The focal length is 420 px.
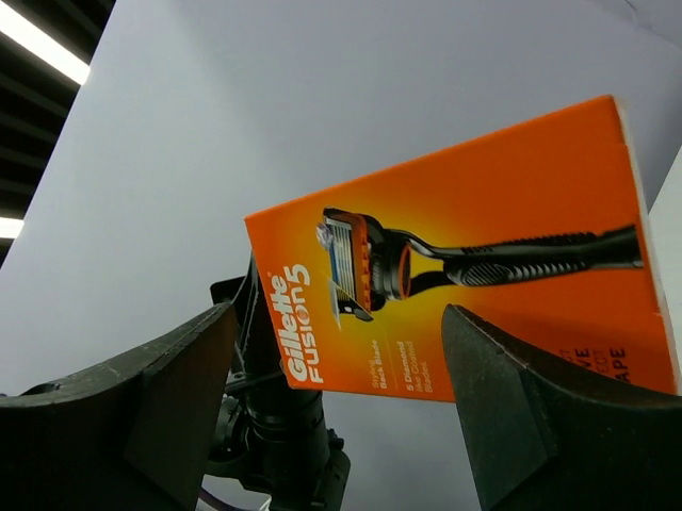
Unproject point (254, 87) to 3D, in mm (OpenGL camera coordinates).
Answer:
(-139, 273, -686)

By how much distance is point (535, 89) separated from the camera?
683 mm

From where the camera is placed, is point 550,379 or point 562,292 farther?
point 562,292

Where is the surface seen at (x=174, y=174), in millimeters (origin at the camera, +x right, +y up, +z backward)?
(-272, 132, -690)

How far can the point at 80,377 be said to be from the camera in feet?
0.276

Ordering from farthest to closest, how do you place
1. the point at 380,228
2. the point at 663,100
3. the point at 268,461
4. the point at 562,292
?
the point at 663,100 > the point at 268,461 > the point at 380,228 > the point at 562,292

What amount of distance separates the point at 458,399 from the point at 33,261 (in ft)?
2.606

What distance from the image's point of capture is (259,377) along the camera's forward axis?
27.3 cm

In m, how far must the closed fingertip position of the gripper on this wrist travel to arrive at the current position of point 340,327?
0.054

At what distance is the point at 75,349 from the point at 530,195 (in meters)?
0.779

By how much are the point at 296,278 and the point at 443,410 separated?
22.56 inches

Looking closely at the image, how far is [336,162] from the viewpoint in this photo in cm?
68.7

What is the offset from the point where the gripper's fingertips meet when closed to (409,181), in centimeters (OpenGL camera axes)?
(3.0, 4.7, -1.3)

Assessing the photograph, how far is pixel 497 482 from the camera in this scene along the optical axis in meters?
0.094

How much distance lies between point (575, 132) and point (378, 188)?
74 mm

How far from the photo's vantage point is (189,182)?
0.690 meters

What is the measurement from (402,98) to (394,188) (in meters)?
0.571

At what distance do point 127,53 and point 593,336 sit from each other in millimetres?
793

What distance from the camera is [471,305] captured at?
0.154 metres

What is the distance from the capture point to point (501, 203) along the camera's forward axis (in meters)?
0.141

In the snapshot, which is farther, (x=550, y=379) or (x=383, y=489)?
(x=383, y=489)

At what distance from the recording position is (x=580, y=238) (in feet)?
0.416

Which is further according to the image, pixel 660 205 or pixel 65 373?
pixel 65 373

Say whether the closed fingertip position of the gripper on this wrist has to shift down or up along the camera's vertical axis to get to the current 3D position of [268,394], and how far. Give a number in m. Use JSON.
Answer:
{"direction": "down", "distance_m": 0.079}

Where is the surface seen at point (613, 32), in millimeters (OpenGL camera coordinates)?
(450, 363, -680)

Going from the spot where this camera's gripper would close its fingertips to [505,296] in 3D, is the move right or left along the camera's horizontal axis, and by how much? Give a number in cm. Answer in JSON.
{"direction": "right", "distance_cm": 6.1}

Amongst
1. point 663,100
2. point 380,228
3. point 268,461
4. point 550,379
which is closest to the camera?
point 550,379
